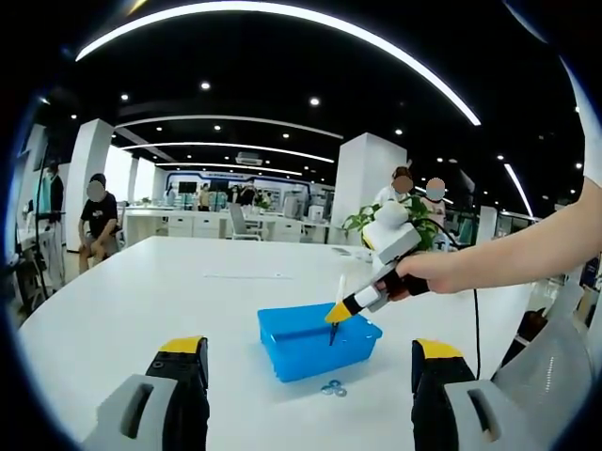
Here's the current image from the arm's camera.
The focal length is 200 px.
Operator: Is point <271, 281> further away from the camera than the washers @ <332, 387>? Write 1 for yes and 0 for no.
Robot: 1
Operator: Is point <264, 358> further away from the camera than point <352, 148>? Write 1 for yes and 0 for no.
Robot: 0
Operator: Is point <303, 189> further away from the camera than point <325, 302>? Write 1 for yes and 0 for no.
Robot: 1
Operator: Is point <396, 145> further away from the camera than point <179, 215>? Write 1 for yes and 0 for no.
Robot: 1
